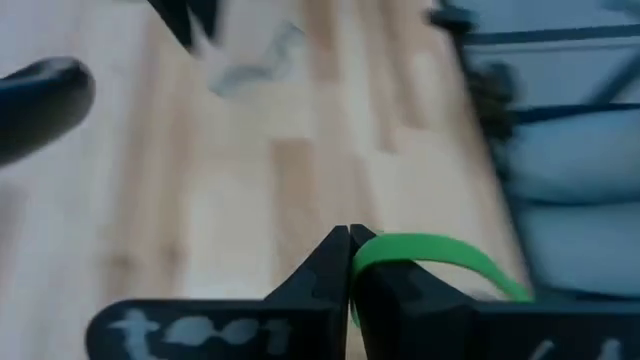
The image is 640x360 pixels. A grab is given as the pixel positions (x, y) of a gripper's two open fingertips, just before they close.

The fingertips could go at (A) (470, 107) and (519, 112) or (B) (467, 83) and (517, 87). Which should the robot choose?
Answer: A

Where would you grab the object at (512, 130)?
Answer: [[469, 106], [521, 114]]

